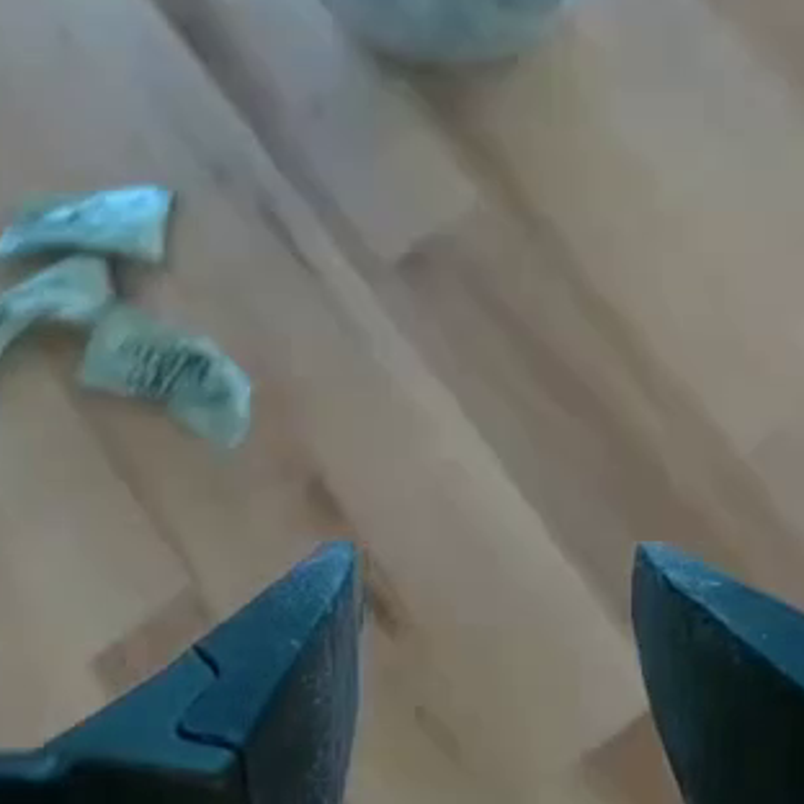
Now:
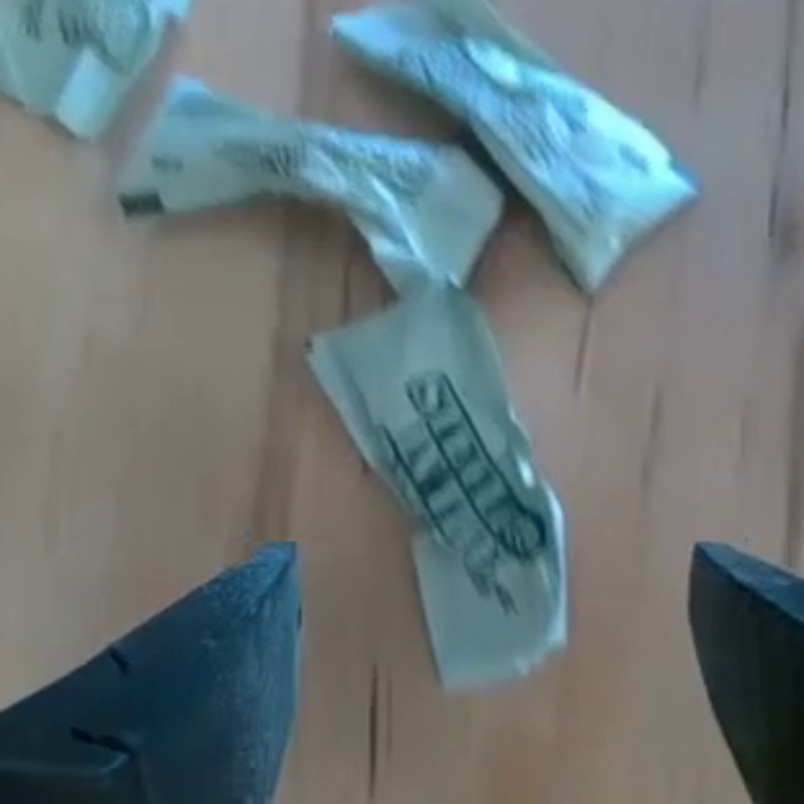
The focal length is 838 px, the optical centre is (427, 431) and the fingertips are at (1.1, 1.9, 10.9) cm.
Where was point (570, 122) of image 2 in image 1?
[102, 209]
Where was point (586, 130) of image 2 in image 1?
[110, 207]
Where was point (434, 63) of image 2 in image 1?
[35, 233]
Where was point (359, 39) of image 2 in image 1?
[3, 250]
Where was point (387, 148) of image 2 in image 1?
[40, 276]
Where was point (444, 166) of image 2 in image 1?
[68, 265]
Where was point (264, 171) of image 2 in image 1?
[2, 323]
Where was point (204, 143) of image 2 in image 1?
out of view
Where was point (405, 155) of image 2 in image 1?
[51, 272]
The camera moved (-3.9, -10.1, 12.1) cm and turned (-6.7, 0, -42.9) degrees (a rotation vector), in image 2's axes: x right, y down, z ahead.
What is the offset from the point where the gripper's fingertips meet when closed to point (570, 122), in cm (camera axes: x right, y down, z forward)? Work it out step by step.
Match in image 1: (102, 209)
Lens distortion: small
Without the rotation = (102, 209) rotated by (6.7, 0, 42.9) degrees = (372, -65)
Shift in x = 372 - 570 = -198 px
Pixels from centre = 372 - 427 = -55 px
Depth = (focal length · move right - pixels from centre · move ahead) / shift = (838 · (-3.9) - (-55) · 12.1) / (-198) = (-3268.2 - (-665.5)) / (-198) = -2602.7 / (-198) = 13.1 cm
Right of the camera = (x - centre x) · depth / focal length = (570 - 427) · 13.1 / 838 = 2.2 cm
Down from the camera = (y - centre y) · depth / focal length = (122 - 431) · 13.1 / 838 = -4.8 cm
Offset = (right, down, depth) - fingertips = (2.2, -4.8, 13.1) - (1.1, 1.9, 10.9) = (1.1, -6.7, 2.2) cm
Between the fingers? no
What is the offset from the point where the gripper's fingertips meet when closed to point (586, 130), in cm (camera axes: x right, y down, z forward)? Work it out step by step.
Match in image 1: (110, 207)
Lens distortion: small
Without the rotation = (110, 207) rotated by (6.7, 0, 42.9) degrees = (379, -61)
Shift in x = 379 - 586 = -207 px
Pixels from centre = 379 - 427 = -48 px
Depth = (focal length · move right - pixels from centre · move ahead) / shift = (838 · (-3.9) - (-48) · 12.1) / (-207) = (-3268.2 - (-580.8)) / (-207) = -2687.4 / (-207) = 13.0 cm
Right of the camera = (x - centre x) · depth / focal length = (586 - 427) · 13.0 / 838 = 2.5 cm
Down from the camera = (y - centre y) · depth / focal length = (130 - 431) · 13.0 / 838 = -4.7 cm
Offset = (right, down, depth) - fingertips = (2.5, -4.7, 13.0) - (1.1, 1.9, 10.9) = (1.4, -6.6, 2.1) cm
Between the fingers? no
